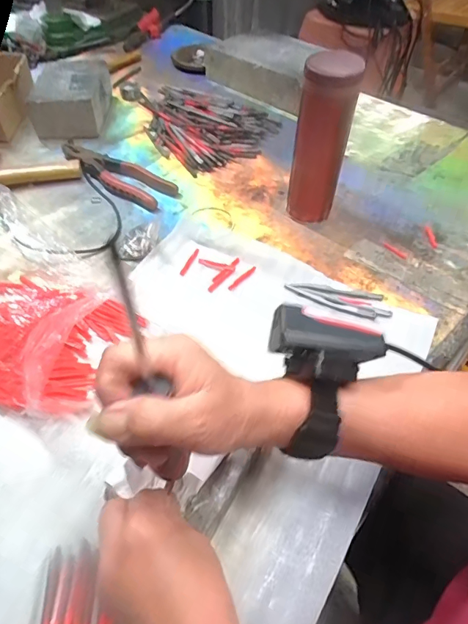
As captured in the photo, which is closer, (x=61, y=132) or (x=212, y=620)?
(x=212, y=620)

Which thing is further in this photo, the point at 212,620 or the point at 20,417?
the point at 20,417

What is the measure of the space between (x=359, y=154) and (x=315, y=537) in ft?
1.83

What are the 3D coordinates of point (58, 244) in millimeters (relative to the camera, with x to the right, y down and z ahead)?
(-216, -83, 541)

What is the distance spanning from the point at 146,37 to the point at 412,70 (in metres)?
1.55

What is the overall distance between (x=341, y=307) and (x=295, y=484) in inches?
7.88

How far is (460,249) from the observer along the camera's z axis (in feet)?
1.78

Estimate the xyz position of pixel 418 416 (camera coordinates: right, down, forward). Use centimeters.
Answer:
(11.3, 6.4, 27.1)

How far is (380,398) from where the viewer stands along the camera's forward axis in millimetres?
274

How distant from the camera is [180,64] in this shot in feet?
2.90

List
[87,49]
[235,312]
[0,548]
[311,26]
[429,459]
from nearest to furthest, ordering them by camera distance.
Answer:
[429,459]
[0,548]
[235,312]
[87,49]
[311,26]

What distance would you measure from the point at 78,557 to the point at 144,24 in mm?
1071

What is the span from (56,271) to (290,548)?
0.37 metres

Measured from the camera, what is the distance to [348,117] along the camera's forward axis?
0.48m

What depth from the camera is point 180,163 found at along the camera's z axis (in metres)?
0.66

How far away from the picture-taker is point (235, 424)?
23.9 centimetres

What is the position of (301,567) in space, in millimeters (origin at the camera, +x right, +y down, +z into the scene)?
(48, 181, 312)

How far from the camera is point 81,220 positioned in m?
0.57

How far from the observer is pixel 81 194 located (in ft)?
2.00

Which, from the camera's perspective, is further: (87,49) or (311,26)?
(311,26)

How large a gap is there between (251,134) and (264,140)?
0.02m

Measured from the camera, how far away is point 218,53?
2.705ft

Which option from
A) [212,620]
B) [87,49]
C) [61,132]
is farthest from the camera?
[87,49]
